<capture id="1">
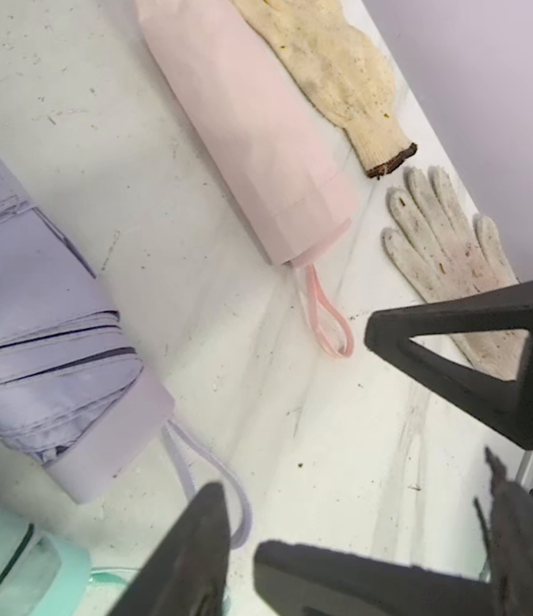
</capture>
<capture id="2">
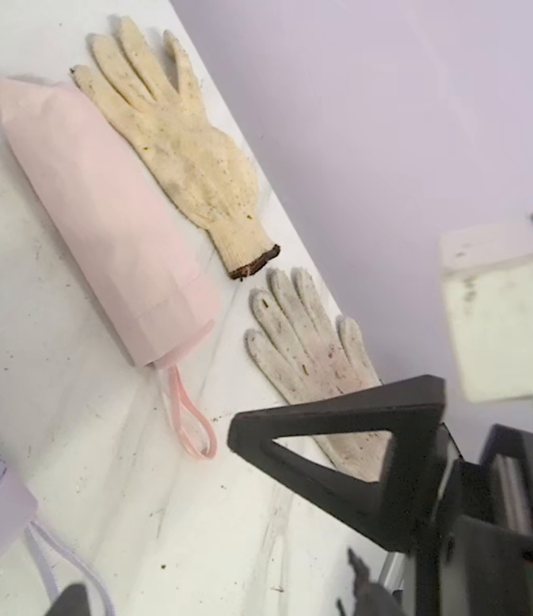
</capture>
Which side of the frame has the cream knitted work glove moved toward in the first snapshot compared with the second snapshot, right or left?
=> Right.
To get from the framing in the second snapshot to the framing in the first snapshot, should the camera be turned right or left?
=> Left.
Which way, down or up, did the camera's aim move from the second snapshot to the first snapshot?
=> Down.
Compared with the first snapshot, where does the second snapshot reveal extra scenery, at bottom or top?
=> Top.
